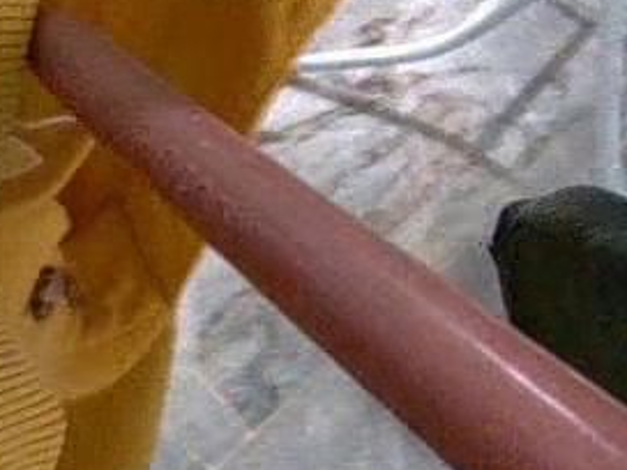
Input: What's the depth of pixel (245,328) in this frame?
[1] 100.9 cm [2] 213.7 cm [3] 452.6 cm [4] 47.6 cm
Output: 1
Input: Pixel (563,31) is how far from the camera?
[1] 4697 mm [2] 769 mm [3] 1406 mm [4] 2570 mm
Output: 3
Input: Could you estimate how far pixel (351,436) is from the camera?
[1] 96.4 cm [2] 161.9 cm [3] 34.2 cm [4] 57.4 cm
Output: 1
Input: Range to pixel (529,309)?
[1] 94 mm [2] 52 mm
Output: 1
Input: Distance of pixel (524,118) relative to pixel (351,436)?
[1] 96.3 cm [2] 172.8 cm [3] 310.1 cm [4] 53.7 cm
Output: 4
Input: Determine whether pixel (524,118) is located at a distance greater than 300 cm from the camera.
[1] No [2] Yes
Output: 1
